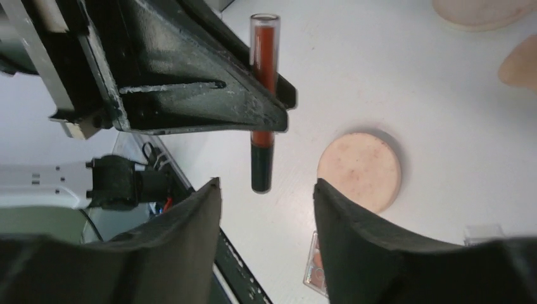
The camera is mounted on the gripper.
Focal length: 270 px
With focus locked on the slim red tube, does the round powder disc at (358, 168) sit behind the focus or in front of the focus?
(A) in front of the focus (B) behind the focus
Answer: B
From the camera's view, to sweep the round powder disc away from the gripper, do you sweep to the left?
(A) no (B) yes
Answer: A
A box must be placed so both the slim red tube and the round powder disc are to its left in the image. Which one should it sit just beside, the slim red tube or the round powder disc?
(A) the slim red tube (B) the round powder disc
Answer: B
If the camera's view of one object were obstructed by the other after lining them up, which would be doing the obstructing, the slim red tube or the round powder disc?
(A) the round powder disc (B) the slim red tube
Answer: B
